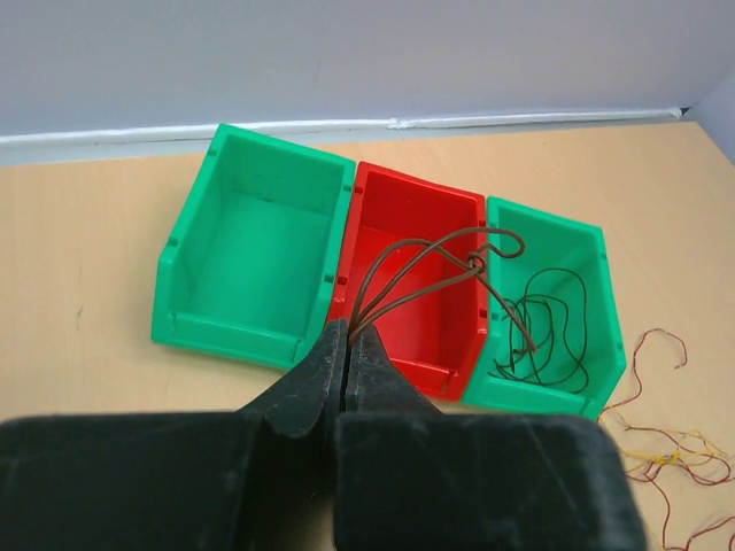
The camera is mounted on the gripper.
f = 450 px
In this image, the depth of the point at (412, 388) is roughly 9.2 cm.
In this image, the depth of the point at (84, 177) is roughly 40.8 cm.
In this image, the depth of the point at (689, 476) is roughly 40.9 cm.
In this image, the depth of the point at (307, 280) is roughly 40.5 cm.
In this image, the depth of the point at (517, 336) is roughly 43.2 cm.
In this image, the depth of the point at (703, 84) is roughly 70.3 cm.
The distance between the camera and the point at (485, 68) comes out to 52.6 cm.
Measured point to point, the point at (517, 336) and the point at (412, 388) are 36.7 cm apart.
